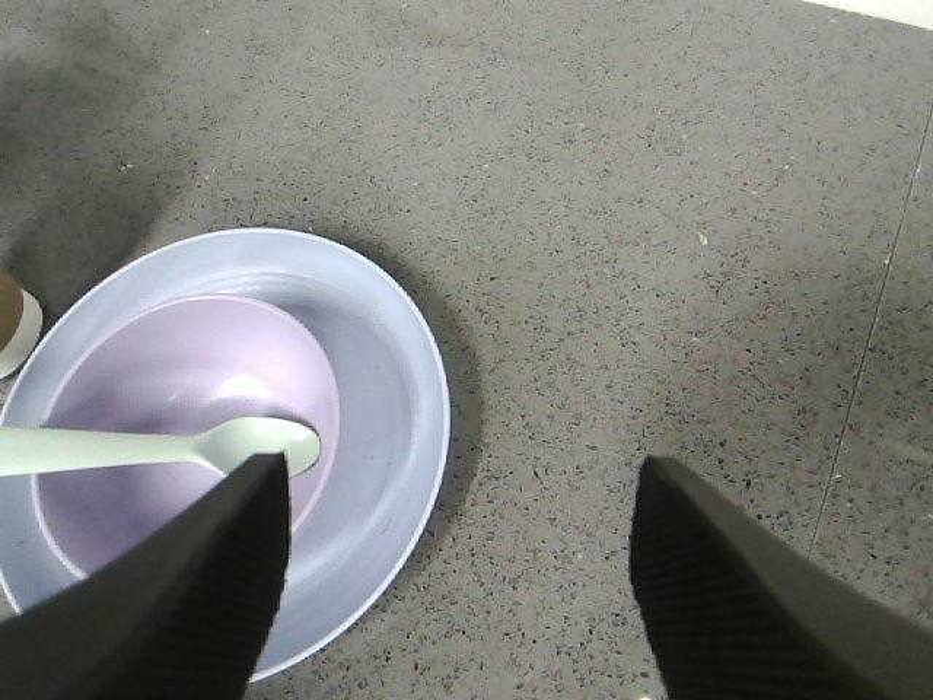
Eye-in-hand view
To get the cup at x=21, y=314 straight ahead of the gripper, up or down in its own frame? Down.
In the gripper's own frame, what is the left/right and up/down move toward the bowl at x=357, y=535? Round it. Left 5 cm / down 14 cm.
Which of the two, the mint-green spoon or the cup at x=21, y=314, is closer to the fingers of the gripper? The mint-green spoon.
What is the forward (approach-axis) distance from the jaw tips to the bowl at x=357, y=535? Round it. 17 cm.
